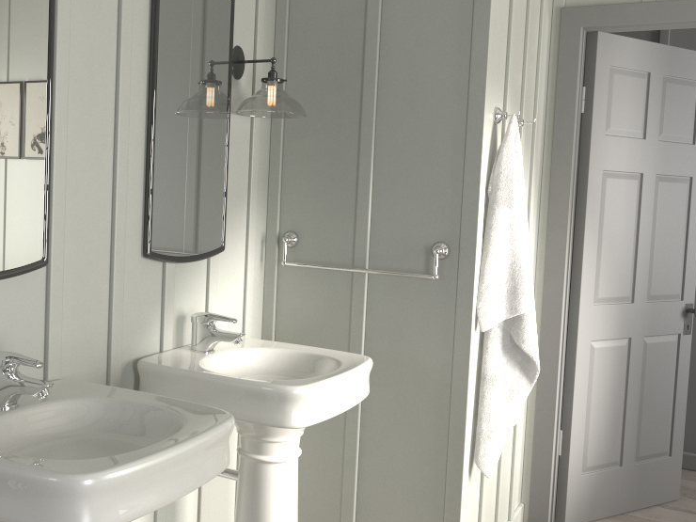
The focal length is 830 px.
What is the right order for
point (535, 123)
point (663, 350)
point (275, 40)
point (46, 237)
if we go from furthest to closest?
point (663, 350), point (535, 123), point (275, 40), point (46, 237)

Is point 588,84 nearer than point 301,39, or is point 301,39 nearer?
point 301,39

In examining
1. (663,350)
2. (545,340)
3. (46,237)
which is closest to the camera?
(46,237)

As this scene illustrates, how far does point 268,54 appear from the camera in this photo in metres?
2.90

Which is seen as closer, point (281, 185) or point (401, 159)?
point (401, 159)

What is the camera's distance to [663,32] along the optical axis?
15.1 ft

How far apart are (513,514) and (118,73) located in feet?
7.95

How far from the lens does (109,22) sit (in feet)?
6.92

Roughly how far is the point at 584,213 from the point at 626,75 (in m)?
0.63

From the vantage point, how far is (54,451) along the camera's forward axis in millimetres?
1716

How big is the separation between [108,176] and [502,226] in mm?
1281

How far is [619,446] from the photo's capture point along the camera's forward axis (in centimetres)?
389

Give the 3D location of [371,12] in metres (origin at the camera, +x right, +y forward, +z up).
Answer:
(0.08, 2.78, 0.83)

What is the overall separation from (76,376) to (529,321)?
4.85 ft

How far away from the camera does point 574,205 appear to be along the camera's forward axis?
362cm

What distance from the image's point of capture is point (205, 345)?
2.48 m

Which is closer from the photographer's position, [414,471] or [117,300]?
[117,300]

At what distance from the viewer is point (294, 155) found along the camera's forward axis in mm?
2937

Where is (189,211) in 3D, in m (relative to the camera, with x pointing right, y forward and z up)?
(-0.48, 2.49, 0.15)

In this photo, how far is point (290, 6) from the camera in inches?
115

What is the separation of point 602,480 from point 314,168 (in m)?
2.00

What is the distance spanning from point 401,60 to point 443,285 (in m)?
0.75

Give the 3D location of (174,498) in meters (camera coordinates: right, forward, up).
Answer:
(-0.33, 1.57, -0.45)
